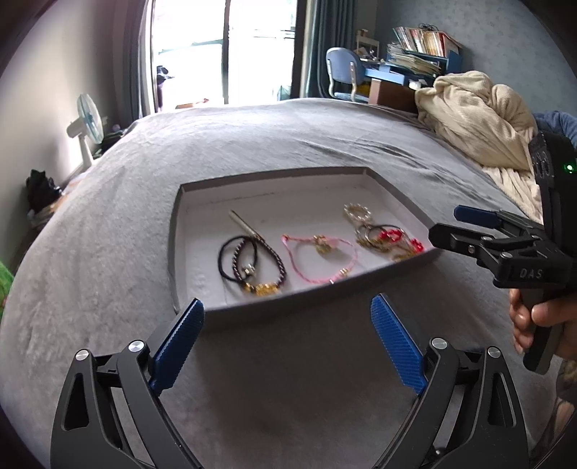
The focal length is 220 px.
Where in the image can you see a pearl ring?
(357, 213)

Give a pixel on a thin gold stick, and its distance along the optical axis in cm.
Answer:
(242, 222), 25.5 cm

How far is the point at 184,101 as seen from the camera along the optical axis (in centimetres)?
222.0

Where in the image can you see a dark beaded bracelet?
(249, 263)

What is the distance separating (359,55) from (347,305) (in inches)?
101.03

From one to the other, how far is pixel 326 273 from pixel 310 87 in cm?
237.6

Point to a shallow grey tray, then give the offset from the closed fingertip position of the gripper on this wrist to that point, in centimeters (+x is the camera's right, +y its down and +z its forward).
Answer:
[174,231], offset (-11.4, -4.2, 7.0)

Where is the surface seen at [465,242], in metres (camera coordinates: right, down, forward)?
(0.127, 0.003, 0.123)

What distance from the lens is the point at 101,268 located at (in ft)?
0.601

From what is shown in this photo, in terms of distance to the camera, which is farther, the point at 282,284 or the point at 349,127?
the point at 349,127

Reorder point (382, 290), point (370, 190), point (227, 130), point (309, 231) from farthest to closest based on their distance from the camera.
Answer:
point (227, 130) > point (370, 190) > point (309, 231) > point (382, 290)

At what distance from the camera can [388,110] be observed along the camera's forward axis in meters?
0.944

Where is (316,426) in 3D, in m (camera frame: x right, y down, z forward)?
(0.018, 0.125, 0.108)

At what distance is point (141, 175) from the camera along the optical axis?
345mm

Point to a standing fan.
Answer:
(88, 122)

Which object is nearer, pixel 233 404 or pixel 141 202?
pixel 233 404

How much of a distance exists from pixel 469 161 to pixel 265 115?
900 millimetres

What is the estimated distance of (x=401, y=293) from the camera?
19.9 centimetres

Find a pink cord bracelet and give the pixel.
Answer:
[321,259]

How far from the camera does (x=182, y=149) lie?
435 millimetres

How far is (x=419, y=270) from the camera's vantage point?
224 millimetres

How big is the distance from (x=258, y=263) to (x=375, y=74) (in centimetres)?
192.2

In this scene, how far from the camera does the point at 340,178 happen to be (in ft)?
1.111
